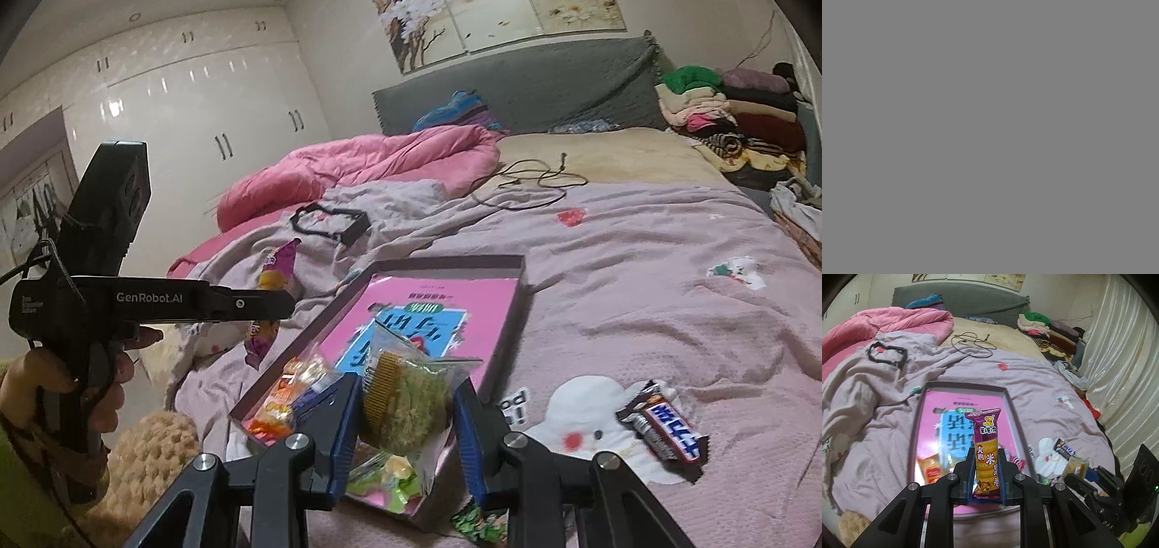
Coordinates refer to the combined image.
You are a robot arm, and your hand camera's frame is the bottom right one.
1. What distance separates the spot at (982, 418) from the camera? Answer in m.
~0.109 meters.
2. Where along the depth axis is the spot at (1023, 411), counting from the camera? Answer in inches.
~14.4 inches.
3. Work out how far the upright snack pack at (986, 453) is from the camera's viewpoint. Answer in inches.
~4.1 inches.
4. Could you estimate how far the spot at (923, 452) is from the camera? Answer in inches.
~8.7 inches.
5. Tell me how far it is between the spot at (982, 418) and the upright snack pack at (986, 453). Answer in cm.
~2.9 centimeters.
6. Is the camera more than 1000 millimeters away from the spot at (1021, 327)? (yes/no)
Yes.
